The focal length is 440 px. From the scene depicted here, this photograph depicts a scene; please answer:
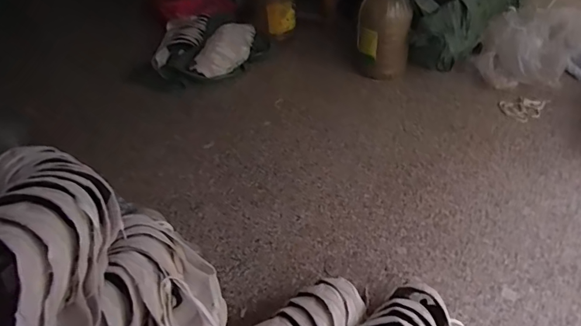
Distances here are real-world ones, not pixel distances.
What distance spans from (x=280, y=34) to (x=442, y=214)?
3.552 ft

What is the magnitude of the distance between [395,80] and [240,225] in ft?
2.881

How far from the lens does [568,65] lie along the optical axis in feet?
5.363

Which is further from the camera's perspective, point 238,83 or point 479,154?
point 238,83

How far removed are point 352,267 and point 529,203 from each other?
51.8 centimetres

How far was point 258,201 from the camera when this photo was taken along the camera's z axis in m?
1.159

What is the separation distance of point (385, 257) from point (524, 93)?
2.992ft

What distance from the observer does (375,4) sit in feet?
4.979

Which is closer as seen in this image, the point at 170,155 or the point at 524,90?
the point at 170,155

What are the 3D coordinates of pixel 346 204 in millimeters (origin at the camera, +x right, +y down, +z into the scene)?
(151, 111, 1158)

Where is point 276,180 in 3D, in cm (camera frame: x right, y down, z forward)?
(-4.0, 4.8, 122.5)

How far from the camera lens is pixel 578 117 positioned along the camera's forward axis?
1403mm

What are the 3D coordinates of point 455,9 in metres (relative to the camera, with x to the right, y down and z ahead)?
(0.573, -0.537, 1.494)

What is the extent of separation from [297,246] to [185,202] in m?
0.328

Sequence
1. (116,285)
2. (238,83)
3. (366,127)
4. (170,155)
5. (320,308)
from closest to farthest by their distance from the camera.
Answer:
(116,285)
(320,308)
(170,155)
(366,127)
(238,83)

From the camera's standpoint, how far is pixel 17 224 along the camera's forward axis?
1.543 feet

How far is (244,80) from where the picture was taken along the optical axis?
162.1 centimetres

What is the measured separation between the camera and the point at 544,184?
1185 mm

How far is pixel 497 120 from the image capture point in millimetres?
1420

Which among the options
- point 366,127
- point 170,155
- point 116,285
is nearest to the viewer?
point 116,285

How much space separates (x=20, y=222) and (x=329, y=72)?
1.494 metres

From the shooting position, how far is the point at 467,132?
1.361 metres
